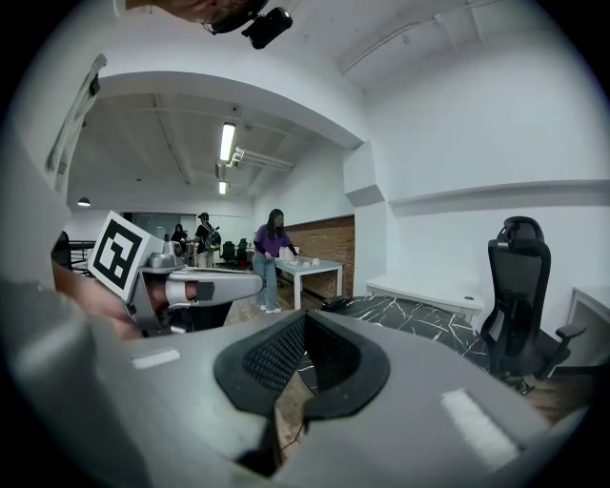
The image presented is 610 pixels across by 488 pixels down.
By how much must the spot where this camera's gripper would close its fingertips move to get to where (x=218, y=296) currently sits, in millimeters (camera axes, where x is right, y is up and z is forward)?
(-82, 0, 14)

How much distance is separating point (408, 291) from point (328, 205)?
1538mm

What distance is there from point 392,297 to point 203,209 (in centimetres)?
573.6

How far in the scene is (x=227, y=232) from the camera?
4.772m

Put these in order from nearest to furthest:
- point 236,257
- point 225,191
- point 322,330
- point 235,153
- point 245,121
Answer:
1. point 322,330
2. point 245,121
3. point 235,153
4. point 225,191
5. point 236,257

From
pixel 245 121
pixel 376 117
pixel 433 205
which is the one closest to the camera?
pixel 433 205

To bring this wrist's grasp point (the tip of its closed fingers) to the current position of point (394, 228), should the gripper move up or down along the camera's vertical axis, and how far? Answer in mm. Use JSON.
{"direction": "up", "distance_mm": 193}

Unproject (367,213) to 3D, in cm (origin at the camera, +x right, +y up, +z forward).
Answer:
(59.3, 30.6, 141.7)

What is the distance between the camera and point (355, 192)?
1.381 meters

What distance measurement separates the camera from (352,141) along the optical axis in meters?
1.250

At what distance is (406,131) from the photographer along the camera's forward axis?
99.9 cm

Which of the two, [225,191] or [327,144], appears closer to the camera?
[327,144]

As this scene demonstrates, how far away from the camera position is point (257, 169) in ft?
11.508

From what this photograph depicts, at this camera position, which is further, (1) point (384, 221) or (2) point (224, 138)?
(2) point (224, 138)

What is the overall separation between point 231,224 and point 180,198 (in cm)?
205.3

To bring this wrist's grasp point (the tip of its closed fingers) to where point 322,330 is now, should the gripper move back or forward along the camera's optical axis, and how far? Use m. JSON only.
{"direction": "back", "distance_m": 0.023}

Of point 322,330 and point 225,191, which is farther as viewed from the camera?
point 225,191

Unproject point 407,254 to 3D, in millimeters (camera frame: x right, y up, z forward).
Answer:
(927, -120, 1217)

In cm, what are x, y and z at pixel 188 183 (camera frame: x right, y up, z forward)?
(-422.6, 204.6, 389.3)

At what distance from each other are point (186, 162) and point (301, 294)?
4479mm

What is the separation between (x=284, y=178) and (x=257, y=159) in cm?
80.6

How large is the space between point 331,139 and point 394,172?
2.276 ft

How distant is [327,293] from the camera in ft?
7.157

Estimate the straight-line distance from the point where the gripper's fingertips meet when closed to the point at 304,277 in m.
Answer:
2.686

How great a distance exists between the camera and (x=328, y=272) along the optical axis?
2.165 metres

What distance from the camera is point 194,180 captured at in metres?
3.951

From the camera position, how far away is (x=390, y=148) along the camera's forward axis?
116.8 cm
